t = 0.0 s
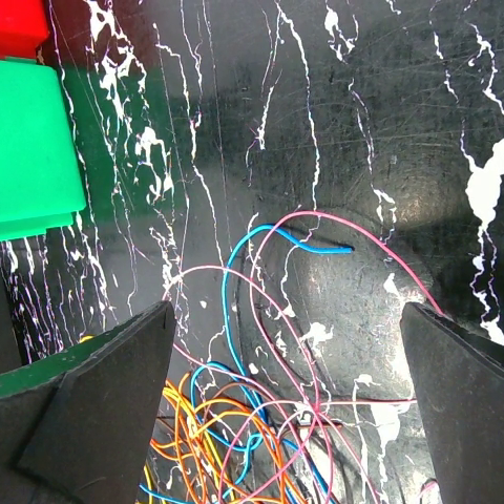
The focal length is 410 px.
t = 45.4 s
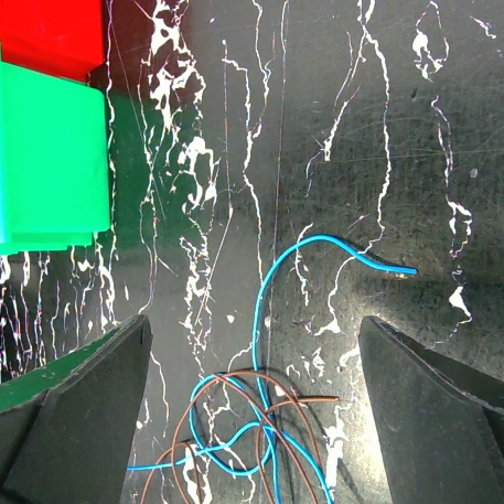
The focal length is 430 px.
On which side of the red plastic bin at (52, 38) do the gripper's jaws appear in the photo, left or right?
right
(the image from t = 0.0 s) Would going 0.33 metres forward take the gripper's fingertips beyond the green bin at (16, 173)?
yes
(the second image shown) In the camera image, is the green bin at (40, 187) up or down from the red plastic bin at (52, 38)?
down
